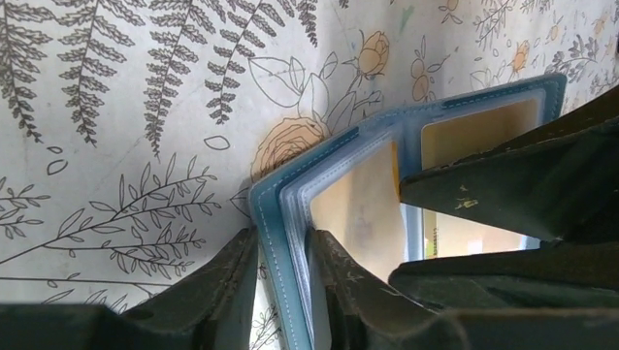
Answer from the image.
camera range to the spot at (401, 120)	7.2 inches
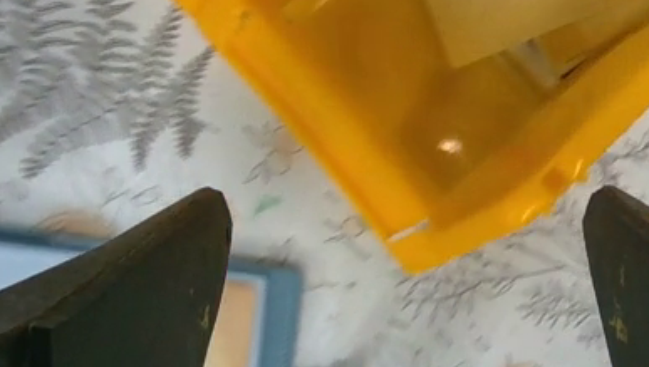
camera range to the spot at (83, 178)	11.9 inches
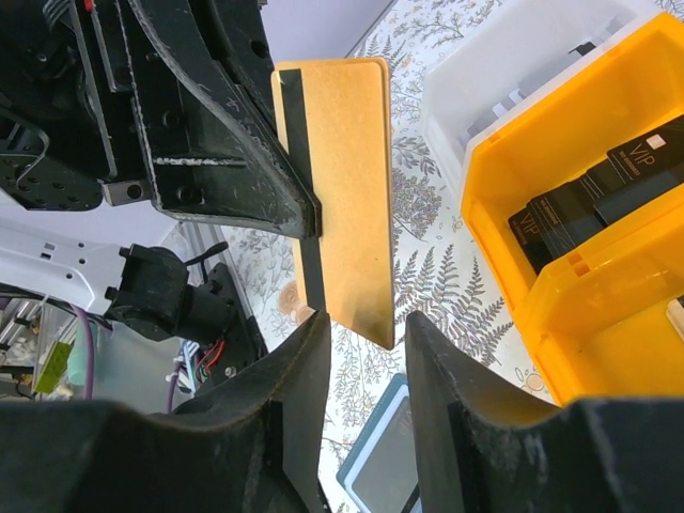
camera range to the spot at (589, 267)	9.3 inches
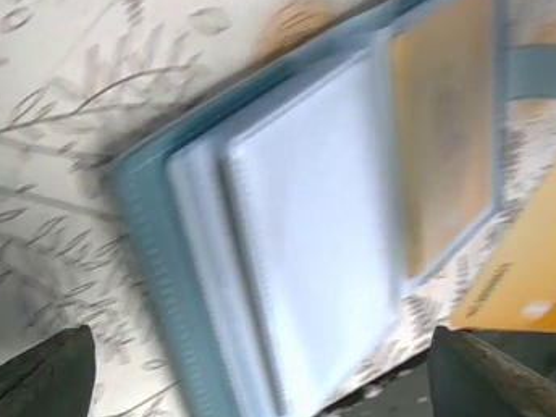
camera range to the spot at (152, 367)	6.8 inches
